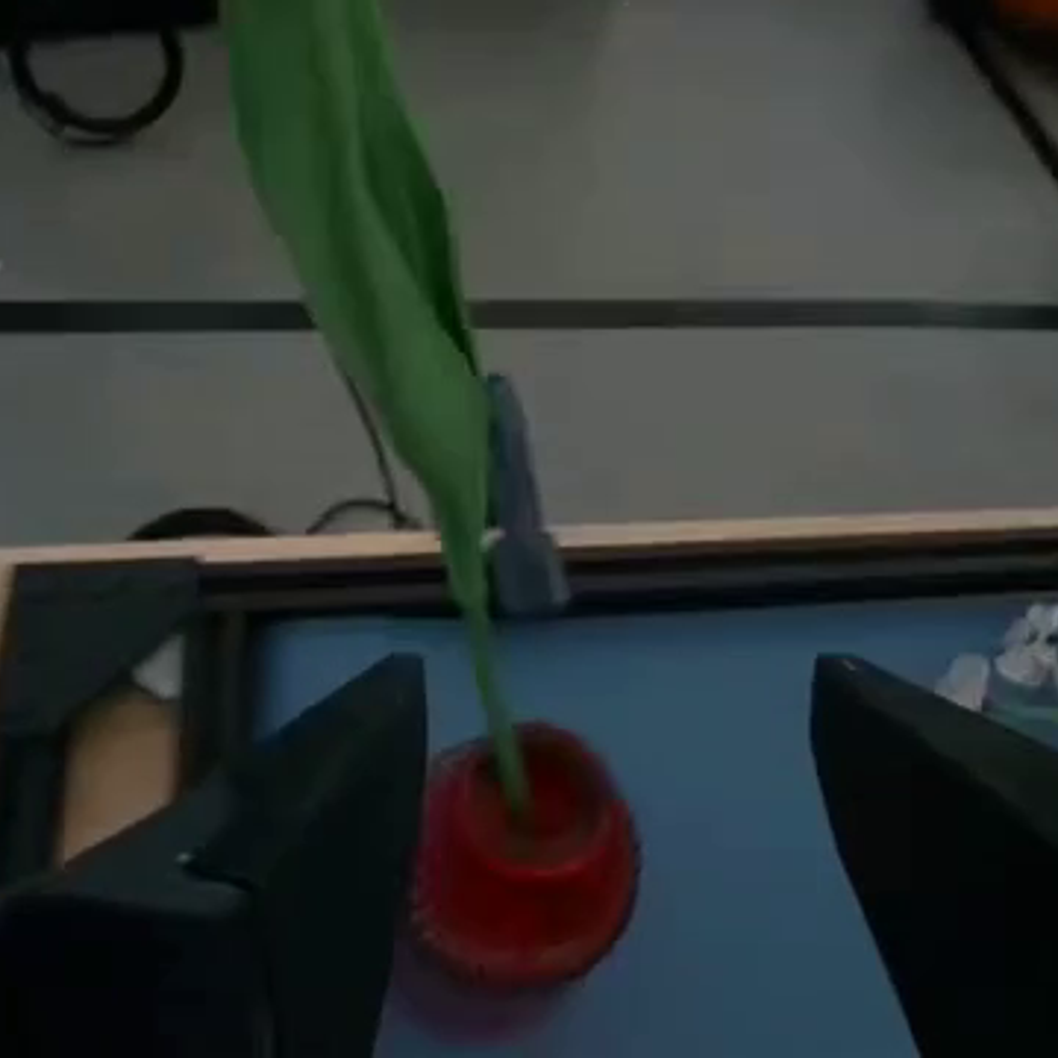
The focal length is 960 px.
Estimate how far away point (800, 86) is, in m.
2.369
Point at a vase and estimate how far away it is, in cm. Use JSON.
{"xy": [521, 862], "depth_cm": 20.1}
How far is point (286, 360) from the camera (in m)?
1.573
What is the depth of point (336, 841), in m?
0.074
